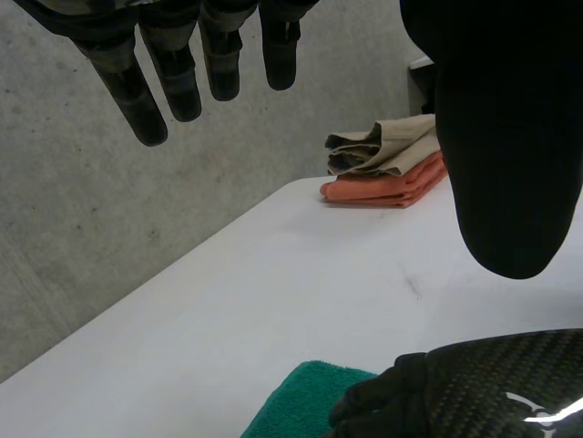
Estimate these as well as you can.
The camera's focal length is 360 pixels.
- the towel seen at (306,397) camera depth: 0.291 metres
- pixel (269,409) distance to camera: 0.292 metres
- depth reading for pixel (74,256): 0.605 metres
